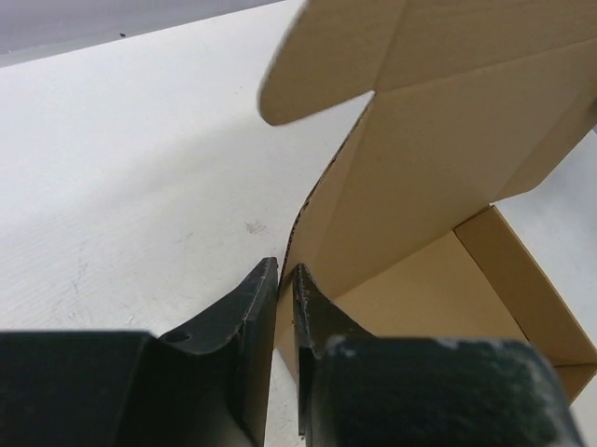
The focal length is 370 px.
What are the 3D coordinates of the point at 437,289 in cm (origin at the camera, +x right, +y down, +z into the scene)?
(15.0, 6.6, 39.1)

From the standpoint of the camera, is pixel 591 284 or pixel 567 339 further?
pixel 591 284

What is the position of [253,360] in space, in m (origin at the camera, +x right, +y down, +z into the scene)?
(-0.011, 0.033, 0.090)

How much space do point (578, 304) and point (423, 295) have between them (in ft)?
0.758

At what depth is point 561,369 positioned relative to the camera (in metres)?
0.381

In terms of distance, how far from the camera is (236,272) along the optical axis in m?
0.333

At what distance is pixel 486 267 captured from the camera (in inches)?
16.25

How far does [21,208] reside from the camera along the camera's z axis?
0.298m

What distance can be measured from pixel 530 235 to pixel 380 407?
53.5cm

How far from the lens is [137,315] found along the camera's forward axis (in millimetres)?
293

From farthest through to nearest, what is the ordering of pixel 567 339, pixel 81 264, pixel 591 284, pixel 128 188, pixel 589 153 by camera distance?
pixel 589 153, pixel 591 284, pixel 567 339, pixel 128 188, pixel 81 264

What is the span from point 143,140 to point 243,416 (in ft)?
1.097

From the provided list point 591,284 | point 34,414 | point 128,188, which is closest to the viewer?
point 34,414

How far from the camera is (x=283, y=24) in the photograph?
487 mm

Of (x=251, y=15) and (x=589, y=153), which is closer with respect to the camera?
(x=251, y=15)

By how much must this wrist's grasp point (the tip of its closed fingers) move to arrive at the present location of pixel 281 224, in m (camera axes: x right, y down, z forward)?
(-0.010, -0.020, 0.217)

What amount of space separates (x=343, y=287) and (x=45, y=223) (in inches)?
10.11

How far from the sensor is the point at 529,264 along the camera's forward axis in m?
0.375

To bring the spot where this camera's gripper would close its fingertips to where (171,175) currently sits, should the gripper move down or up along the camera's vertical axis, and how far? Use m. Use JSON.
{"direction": "up", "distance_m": 0.067}

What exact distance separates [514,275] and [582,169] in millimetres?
315

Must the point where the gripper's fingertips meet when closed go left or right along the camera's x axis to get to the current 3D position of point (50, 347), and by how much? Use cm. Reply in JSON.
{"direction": "left", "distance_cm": 1.8}

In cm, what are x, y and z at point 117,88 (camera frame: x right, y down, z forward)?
(-18.2, -14.1, 36.9)

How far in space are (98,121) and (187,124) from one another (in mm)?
83

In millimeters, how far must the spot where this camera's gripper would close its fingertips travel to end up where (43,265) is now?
238

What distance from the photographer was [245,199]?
0.365m

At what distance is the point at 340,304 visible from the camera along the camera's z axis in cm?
34.9

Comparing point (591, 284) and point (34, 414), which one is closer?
point (34, 414)
